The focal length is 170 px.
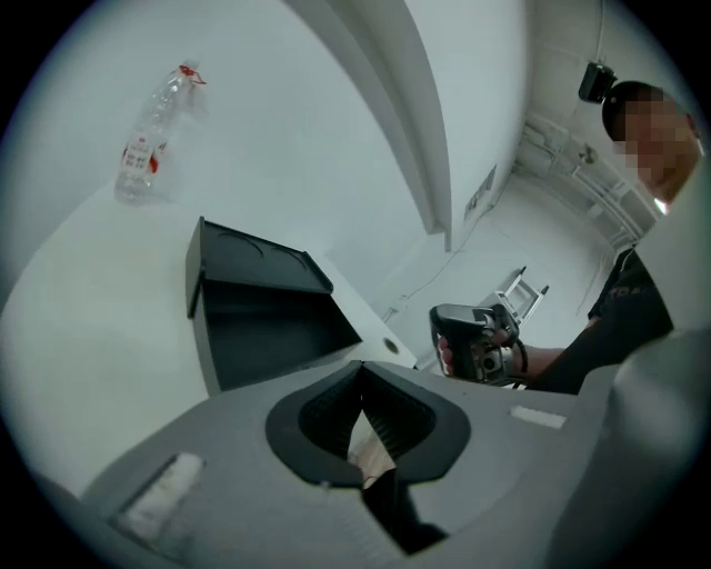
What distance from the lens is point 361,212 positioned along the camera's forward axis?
2.454ft

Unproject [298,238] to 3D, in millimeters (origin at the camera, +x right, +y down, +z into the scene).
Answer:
(-232, -174, 628)

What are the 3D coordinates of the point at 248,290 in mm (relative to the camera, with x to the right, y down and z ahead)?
(-146, 11, 202)

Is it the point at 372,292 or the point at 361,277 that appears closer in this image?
the point at 361,277

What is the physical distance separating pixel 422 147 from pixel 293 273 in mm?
794

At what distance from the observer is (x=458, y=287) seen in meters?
1.846

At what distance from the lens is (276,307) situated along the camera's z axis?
0.279m

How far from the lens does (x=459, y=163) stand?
65.3 centimetres

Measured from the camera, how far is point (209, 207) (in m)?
0.342

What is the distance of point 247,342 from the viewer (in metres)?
0.196

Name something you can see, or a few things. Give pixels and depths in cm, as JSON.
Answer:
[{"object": "box", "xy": [261, 307], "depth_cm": 25.1}]

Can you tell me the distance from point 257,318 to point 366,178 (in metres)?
0.640

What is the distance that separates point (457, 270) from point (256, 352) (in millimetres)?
2143

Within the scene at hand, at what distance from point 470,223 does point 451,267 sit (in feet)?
1.812

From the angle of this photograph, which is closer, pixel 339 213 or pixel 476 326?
pixel 476 326

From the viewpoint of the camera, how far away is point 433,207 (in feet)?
3.701

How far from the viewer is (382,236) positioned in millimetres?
1003

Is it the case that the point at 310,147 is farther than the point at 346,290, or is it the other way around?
the point at 346,290
